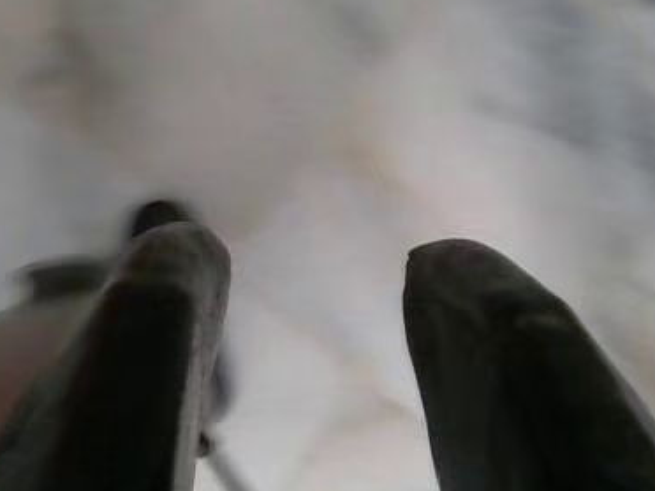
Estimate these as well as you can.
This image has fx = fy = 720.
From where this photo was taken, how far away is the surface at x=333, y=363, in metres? About 0.614 metres from the camera.
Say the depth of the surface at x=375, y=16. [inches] The surface at x=375, y=16 sits about 22.1 inches away.
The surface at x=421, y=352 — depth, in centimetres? It's 9.6 centimetres away.
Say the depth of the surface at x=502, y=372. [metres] I'd say 0.069 metres.
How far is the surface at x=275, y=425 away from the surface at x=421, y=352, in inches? I get 21.6 inches.
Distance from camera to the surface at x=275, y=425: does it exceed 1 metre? nope
